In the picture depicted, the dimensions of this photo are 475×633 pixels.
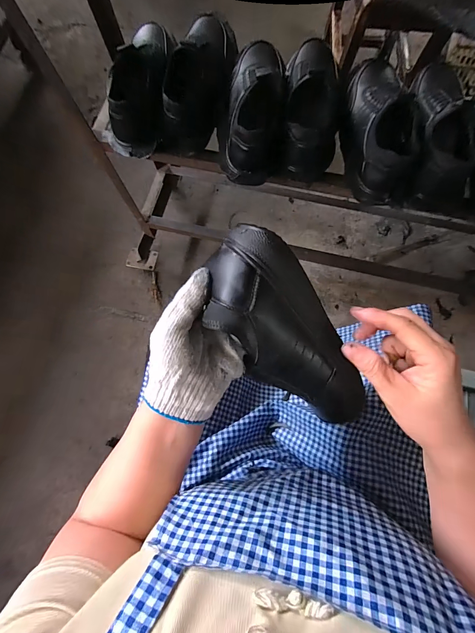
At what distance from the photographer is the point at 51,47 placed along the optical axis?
1403 mm

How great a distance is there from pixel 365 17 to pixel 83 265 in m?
1.070

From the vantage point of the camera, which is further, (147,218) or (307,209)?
(307,209)

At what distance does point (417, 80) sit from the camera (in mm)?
577

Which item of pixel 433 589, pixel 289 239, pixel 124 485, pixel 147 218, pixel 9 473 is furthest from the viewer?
pixel 9 473

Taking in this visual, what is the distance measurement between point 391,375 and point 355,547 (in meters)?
0.135

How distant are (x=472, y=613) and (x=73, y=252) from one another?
1211 millimetres

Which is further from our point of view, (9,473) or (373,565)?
(9,473)

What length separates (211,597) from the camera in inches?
7.76

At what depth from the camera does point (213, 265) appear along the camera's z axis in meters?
0.262

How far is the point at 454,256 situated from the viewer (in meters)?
1.093

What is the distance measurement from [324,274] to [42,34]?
5.425 feet

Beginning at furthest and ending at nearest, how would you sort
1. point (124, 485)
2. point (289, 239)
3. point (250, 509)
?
point (289, 239) → point (124, 485) → point (250, 509)

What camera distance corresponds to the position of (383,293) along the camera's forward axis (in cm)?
102.8

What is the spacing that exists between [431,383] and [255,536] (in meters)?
0.182

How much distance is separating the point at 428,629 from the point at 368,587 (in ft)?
0.115

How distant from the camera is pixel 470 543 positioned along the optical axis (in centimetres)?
26.6

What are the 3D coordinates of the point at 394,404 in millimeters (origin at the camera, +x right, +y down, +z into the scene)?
(131, 74, 255)

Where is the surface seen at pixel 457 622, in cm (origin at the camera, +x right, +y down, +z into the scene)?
(14.0, 19.6, 19.4)

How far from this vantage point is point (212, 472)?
455 mm

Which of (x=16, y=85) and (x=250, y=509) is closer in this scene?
(x=250, y=509)

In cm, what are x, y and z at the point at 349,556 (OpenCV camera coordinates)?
(8.2, 17.6, 22.3)

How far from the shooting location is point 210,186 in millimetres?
1146
